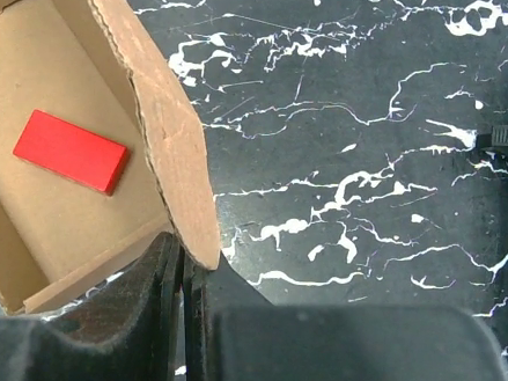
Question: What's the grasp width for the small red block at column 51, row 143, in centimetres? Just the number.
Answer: 2.7

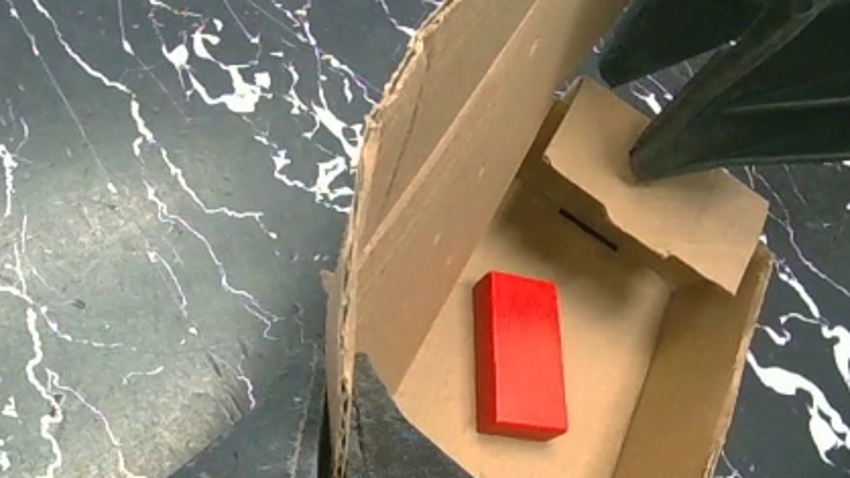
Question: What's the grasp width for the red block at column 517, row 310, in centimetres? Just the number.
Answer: 3.1

